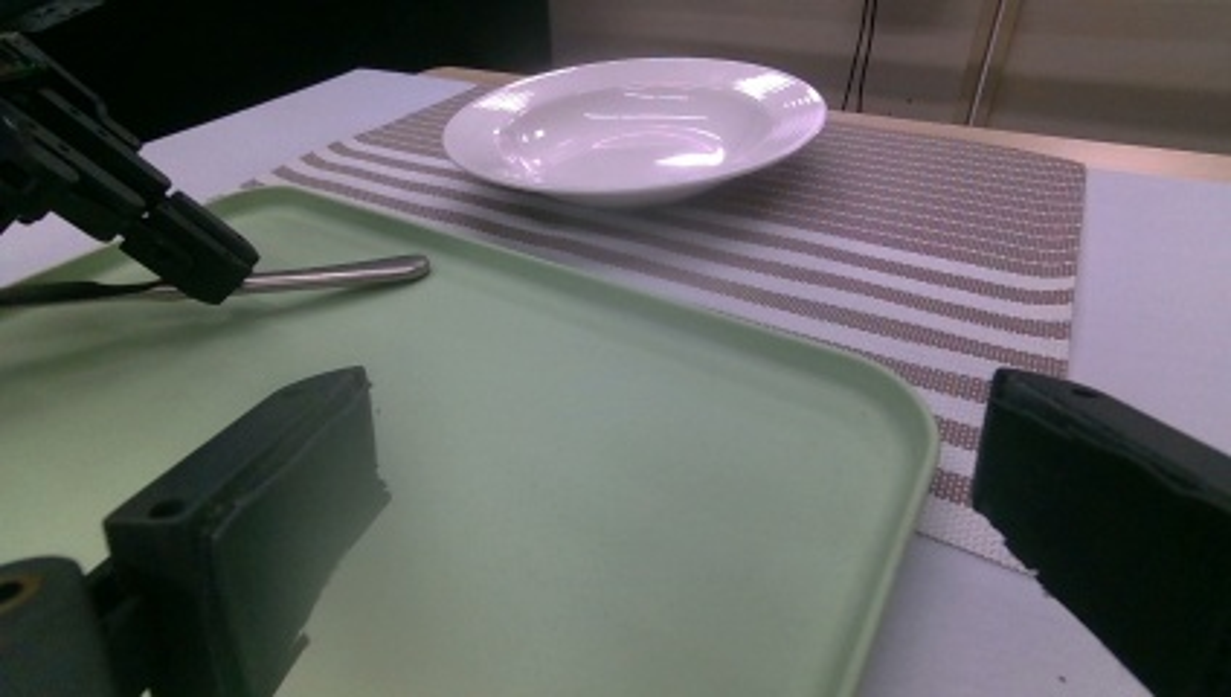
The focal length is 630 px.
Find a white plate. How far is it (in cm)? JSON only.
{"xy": [634, 123], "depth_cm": 40.6}
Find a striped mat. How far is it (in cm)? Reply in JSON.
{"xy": [930, 219], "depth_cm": 30.0}
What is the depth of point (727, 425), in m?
0.200
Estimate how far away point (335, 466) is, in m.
0.073
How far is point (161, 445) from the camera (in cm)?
21.2
